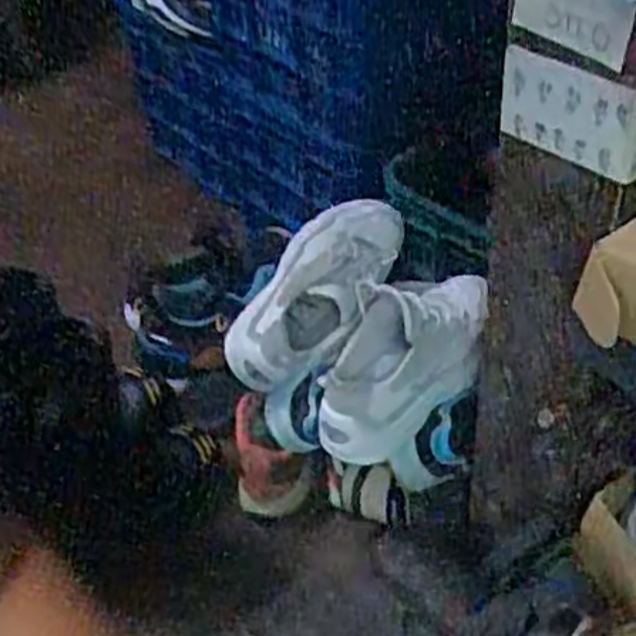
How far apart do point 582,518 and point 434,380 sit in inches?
8.18

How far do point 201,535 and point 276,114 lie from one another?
0.571 m

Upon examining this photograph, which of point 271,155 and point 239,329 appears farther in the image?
point 271,155

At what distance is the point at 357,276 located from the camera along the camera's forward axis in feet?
3.367

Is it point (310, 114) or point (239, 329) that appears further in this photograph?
point (310, 114)

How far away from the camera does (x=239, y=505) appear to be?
117.6cm

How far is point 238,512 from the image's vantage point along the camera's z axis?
3.857 ft

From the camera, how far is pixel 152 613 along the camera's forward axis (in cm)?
117.9

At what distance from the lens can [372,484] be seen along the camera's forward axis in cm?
108.0

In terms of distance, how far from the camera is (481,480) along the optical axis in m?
0.984

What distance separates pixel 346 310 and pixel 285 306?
71mm

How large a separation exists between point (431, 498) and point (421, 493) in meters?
0.014

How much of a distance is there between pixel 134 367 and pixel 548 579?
0.640 m

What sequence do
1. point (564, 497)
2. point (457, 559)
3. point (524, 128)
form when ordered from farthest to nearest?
point (457, 559) > point (564, 497) > point (524, 128)

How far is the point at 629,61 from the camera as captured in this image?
58.9 centimetres

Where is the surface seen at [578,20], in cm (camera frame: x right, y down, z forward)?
(17.1, -19.4, 59.9)

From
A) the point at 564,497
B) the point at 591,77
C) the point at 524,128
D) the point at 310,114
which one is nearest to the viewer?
the point at 591,77

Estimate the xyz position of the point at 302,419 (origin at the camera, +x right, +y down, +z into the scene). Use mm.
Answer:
(-18, 117, 1027)

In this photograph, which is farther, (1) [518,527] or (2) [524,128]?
(1) [518,527]

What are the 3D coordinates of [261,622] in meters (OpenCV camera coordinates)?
(-0.073, 0.391, 1.123)

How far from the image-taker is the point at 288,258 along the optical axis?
3.517 feet

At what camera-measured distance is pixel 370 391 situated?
3.086 ft

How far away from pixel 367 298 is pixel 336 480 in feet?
0.810
